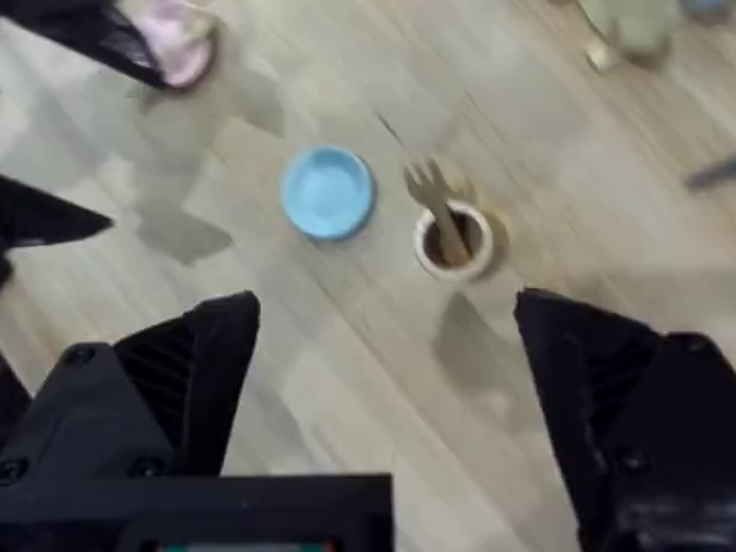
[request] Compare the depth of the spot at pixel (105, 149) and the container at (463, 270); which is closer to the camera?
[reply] the container at (463, 270)
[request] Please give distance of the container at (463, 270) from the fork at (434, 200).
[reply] 5.5 cm
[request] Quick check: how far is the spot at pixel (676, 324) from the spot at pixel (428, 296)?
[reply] 18.8 cm
